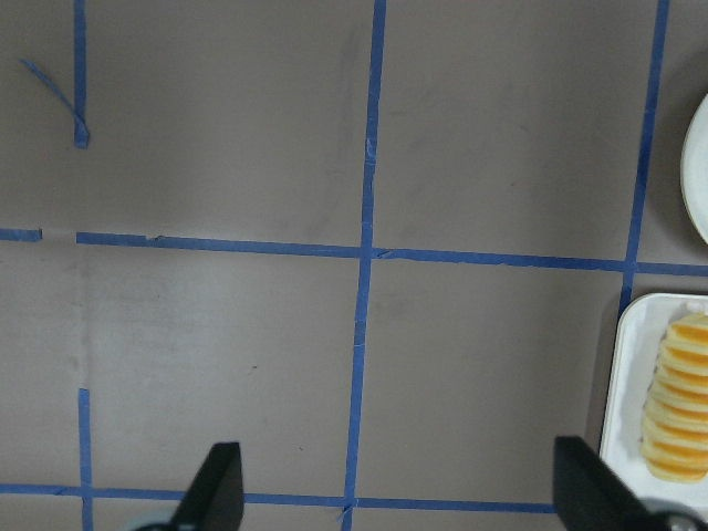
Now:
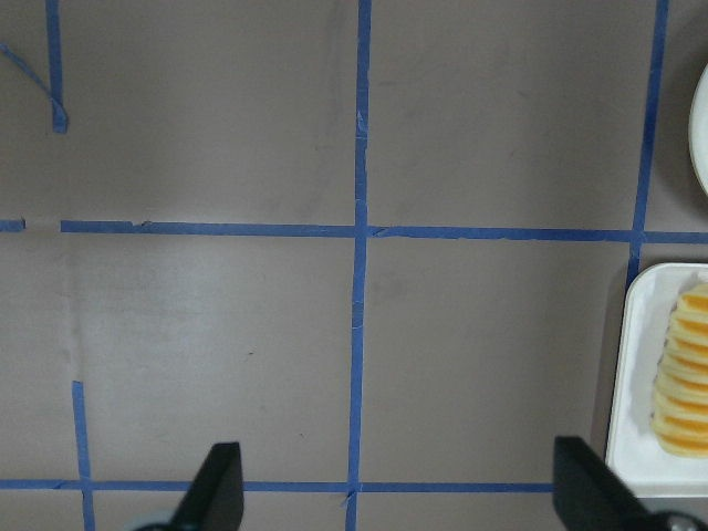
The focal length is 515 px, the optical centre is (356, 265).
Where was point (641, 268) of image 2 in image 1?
[633, 297]
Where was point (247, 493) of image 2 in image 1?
[245, 505]
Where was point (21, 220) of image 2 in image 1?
[38, 230]
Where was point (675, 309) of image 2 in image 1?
[665, 337]
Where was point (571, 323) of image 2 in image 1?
[565, 348]
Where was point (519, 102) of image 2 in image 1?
[521, 135]
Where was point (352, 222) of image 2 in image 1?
[358, 244]
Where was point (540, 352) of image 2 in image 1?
[534, 375]
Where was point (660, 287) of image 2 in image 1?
[651, 315]
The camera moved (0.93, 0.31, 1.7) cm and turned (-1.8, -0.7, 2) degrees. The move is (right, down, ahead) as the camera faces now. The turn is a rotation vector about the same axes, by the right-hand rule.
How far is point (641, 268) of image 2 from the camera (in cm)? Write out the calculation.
In image 1: (633, 297)
Lens distortion: small
With the camera's turn undone = (633, 297) rotated by (1.8, 0.7, -2) degrees = (642, 271)
Parallax in y = 271 - 268 = 3 px, too small to triangulate
Depth by eye ≈ 45.0 cm
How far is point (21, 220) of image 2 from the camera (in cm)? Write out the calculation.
In image 1: (38, 230)
Lens distortion: small
With the camera's turn undone = (38, 230) rotated by (1.8, 0.7, -2) degrees = (45, 225)
Parallax in x = 45 - 21 = 24 px
Pixels from centre = 45 - 356 = -311 px
Depth = (focal length * move right - pixels from centre * move ahead) / parallax = (515 * 0.93 - (-311) * 1.7) / 24 = (478.95 - (-528.7)) / 24 = 1007.65 / 24 = 42.0 cm
